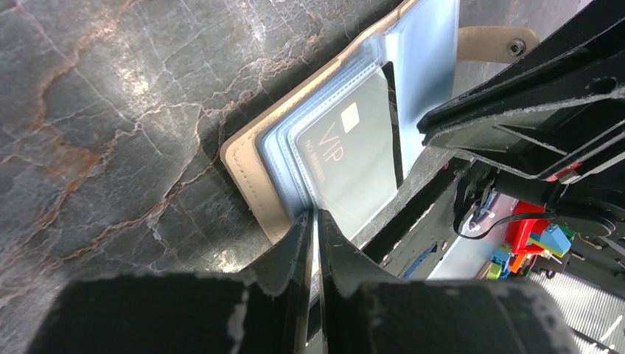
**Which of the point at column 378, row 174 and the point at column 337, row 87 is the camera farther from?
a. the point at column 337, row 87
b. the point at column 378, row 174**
b. the point at column 378, row 174

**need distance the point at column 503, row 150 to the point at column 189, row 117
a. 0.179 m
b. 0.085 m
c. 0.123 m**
a. 0.179 m

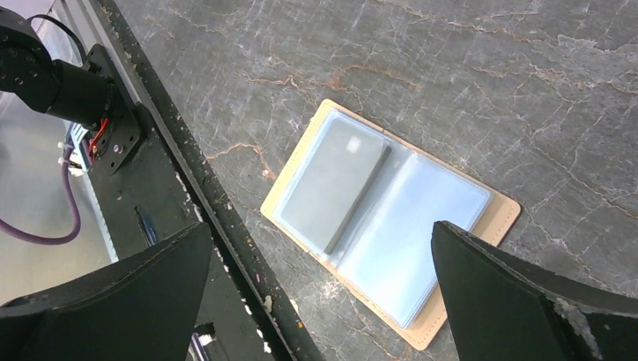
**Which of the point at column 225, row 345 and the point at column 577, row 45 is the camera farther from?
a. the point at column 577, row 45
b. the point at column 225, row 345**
b. the point at column 225, row 345

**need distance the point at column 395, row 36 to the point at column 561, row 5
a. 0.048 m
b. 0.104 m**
b. 0.104 m

